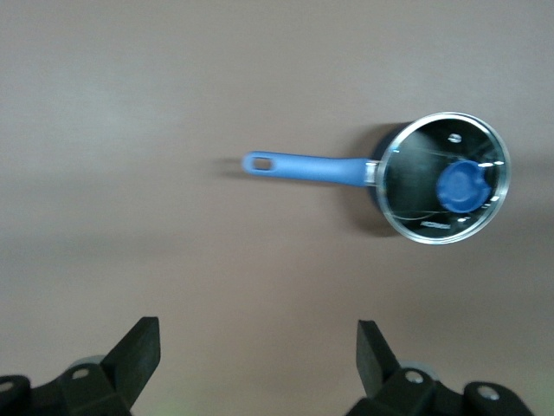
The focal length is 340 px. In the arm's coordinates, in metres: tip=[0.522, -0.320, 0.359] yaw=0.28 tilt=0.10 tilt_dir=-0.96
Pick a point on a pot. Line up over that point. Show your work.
Pot: pixel (444, 178)
Where the gripper would land: (264, 208)
Gap right in the image ≈ 0.211 m
Gap up in the image ≈ 0.054 m
Image right, in the arm's axes = (cos(yaw), sin(yaw)) = (cos(0.28), sin(0.28)) = (0.961, 0.276)
Image up, in the arm's axes = (-sin(yaw), cos(yaw)) = (-0.276, 0.961)
Move = gap right × image right + gap up × image up = 0.211 × (0.961, 0.276) + 0.054 × (-0.276, 0.961) = (0.188, 0.110) m
Goal = tip + move = (0.522, -0.320) + (0.188, 0.110) = (0.710, -0.210) m
Distance to move = √(0.188² + 0.110²) = 0.218 m
Lined up before the move (within 0.02 m)? 0.218 ≥ 0.02, so no
